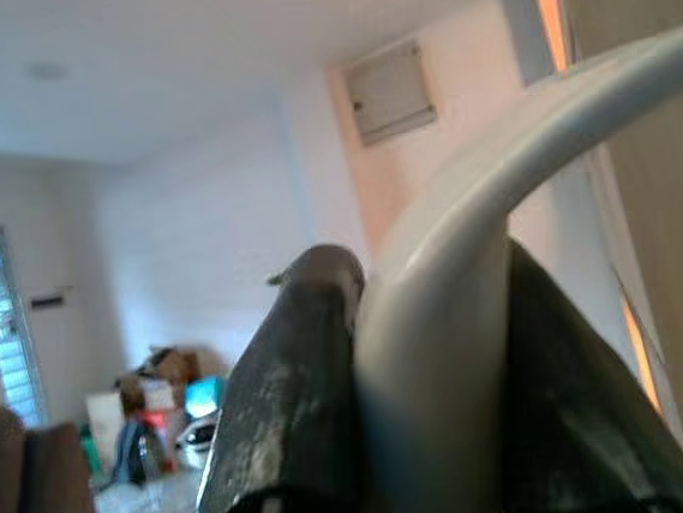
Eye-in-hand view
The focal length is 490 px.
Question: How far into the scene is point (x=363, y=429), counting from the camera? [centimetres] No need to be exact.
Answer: I'd estimate 6 cm.

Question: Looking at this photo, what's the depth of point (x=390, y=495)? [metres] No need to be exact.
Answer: Approximately 0.06 m.

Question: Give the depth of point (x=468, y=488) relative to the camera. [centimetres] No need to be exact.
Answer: Estimated at 6 cm.

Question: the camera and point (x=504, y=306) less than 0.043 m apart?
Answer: No

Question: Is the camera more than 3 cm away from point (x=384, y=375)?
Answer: Yes

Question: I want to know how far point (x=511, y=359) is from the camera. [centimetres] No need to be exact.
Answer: Roughly 6 cm from the viewpoint.

